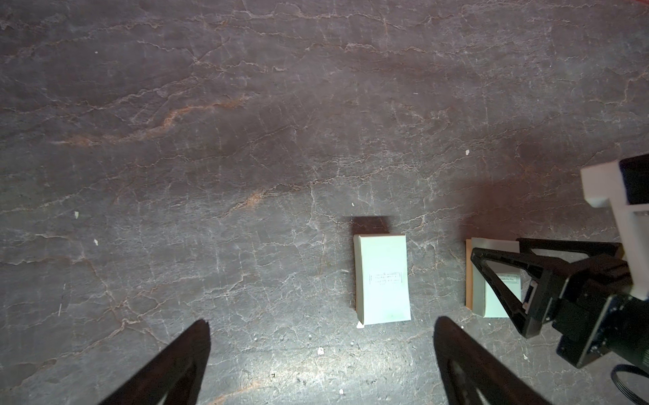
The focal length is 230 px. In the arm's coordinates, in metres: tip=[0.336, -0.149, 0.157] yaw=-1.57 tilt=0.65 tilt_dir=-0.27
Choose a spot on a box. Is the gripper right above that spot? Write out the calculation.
Box: pixel (379, 250)
Spot straight below the gripper: (294, 275)
Error right in the image ~ 0.082 m
Error up in the image ~ 0.024 m
Image right, in the arm's axes = (cos(yaw), sin(yaw)) = (cos(-1.57), sin(-1.57)) = (0.001, -1.000)
Image up, in the arm's axes = (-sin(yaw), cos(yaw)) = (1.000, 0.001)
Move = error right * image right + error up * image up = 0.082 * (0.001, -1.000) + 0.024 * (1.000, 0.001) = (0.024, -0.082) m
Target = tip + move = (0.336, -0.149) + (0.024, -0.082) = (0.360, -0.231) m
Distance to move = sqrt(0.024**2 + (-0.082)**2) = 0.085 m
Lined up (within 0.02 m)? 0.085 >= 0.02, so no
